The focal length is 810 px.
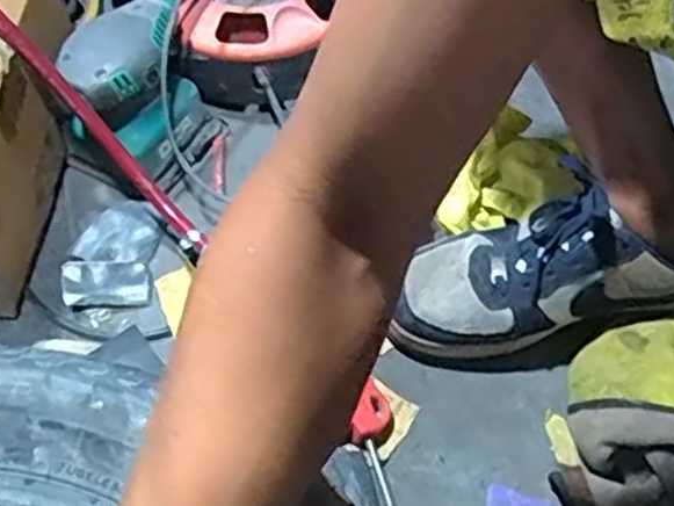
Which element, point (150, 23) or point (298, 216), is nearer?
point (298, 216)

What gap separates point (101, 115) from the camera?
1.989 feet

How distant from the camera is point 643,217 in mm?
547

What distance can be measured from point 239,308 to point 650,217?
0.351 metres

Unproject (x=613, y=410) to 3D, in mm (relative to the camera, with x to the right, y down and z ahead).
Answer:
(181, 103, 534)

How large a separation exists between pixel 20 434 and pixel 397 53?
29.1 cm

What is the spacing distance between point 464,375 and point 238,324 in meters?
0.339

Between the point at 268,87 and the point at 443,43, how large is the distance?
1.540ft

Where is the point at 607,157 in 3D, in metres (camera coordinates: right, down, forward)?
(0.178, -0.063, 0.537)

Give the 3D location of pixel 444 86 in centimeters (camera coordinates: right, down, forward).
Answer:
(3.5, -5.5, 26.7)

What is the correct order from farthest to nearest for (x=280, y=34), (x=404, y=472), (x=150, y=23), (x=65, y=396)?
(x=280, y=34)
(x=150, y=23)
(x=404, y=472)
(x=65, y=396)

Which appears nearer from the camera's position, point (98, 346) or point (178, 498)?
point (178, 498)

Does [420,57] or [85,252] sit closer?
[420,57]

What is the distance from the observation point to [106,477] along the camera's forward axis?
1.371ft

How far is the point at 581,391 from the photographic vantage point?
1.866ft

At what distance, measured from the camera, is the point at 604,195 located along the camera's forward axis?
0.547 meters

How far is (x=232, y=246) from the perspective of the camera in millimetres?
308

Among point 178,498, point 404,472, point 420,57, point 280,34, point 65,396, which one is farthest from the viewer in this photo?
point 280,34

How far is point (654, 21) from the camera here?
1.452 feet

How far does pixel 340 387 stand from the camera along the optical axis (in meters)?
0.321

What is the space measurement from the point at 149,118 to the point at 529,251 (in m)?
0.312

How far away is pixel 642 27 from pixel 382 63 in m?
0.240

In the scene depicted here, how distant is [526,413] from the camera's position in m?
0.588
